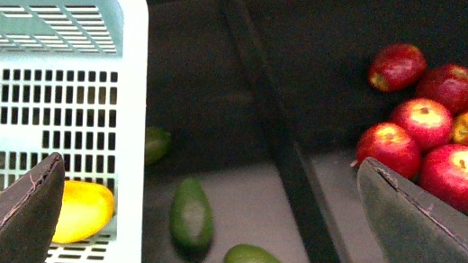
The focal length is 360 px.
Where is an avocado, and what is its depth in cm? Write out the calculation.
Location: (192, 214)
Edge pixels: (191, 177), (191, 256)
Size in the image = 256 - 177 = 79 px
Actual size: about 10.1 cm
Distance = focal length * actual size / size in the image = 360 * 10.1 / 79 = 46.0 cm
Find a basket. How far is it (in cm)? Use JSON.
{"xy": [20, 68], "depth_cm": 44.7}
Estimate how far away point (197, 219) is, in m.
0.469
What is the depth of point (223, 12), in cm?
84.7
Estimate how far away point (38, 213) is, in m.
0.083
